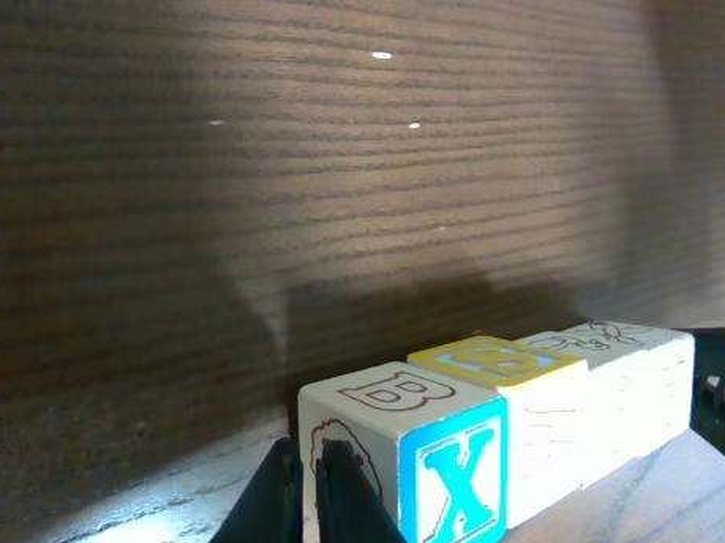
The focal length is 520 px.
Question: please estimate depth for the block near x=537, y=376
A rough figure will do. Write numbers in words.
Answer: ten centimetres

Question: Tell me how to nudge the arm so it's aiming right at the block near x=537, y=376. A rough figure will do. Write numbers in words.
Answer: right: five centimetres / up: one centimetre

